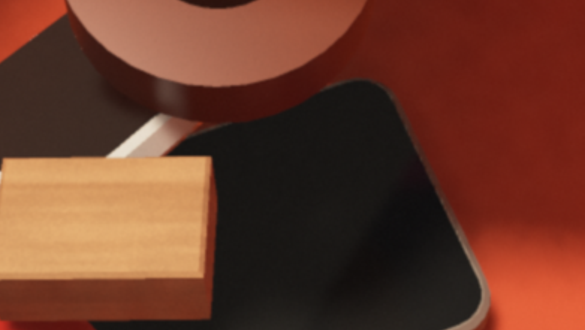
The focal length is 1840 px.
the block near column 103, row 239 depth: 341 millimetres
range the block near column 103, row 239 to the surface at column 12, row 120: 69 millimetres
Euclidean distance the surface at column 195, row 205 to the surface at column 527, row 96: 146 millimetres
